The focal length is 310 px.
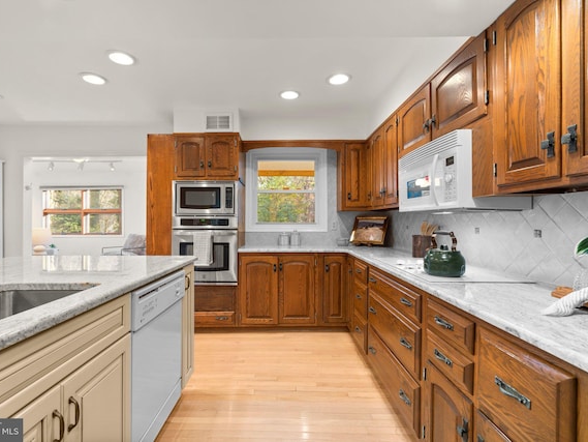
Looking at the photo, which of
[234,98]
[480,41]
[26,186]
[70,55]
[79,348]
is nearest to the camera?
[79,348]

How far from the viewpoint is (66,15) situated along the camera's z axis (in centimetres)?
140

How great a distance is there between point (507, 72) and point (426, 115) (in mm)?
701

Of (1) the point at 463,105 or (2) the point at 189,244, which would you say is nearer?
(1) the point at 463,105

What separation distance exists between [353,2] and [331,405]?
2248mm

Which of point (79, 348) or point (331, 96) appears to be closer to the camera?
point (79, 348)

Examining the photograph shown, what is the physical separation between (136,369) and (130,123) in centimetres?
341

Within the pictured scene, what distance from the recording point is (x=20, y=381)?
72 centimetres

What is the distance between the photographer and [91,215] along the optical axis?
724cm

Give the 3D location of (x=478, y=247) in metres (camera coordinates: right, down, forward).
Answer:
(1.21, 0.18, 2.06)

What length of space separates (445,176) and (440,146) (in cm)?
19

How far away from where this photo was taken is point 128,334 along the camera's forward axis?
4.13 feet

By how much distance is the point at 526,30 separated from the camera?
1258mm

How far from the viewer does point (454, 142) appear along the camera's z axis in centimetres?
166

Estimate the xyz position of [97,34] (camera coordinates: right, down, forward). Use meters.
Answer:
(-1.02, -0.97, 1.55)

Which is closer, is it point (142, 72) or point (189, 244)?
point (142, 72)

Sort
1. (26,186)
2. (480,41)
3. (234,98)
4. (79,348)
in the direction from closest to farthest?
(79,348) → (480,41) → (234,98) → (26,186)

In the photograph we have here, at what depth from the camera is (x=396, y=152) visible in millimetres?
2593

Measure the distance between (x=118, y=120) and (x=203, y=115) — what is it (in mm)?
1234

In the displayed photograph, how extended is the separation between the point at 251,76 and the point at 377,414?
269cm

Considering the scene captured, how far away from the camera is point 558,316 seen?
0.96m

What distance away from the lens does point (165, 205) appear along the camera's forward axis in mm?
3290

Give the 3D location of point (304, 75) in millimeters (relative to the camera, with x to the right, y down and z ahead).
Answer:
(85, -1251, 2630)
